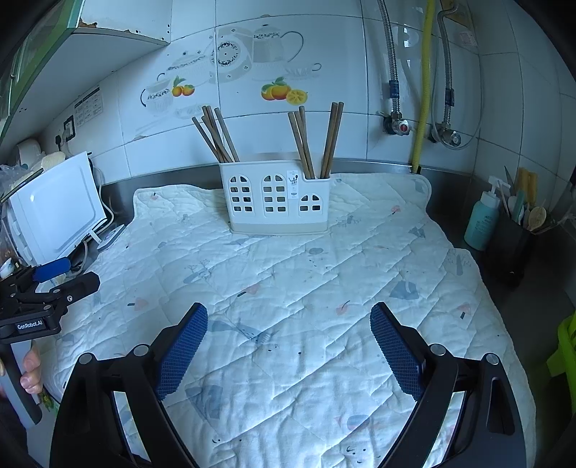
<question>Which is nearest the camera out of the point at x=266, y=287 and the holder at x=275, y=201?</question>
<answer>The point at x=266, y=287</answer>
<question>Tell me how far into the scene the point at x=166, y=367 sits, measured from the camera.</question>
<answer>6.5 centimetres</answer>
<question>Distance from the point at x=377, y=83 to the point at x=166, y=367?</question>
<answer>55.0 centimetres</answer>
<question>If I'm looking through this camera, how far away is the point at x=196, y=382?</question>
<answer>18.7 centimetres</answer>
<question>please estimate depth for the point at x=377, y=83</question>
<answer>35.8 centimetres</answer>
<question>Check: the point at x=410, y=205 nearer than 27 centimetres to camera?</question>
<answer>No</answer>
